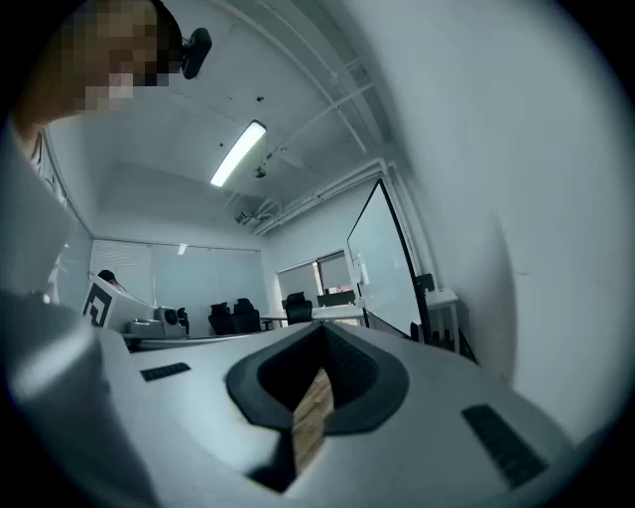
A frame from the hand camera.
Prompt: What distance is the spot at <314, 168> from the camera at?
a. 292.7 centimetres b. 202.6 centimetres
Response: a

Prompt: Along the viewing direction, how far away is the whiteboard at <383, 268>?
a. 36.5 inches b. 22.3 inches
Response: a

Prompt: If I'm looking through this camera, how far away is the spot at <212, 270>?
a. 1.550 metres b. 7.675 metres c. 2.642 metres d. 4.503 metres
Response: c

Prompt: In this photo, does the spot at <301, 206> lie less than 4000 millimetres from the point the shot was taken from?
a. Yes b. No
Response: a

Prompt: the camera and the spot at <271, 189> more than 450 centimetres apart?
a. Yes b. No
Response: b

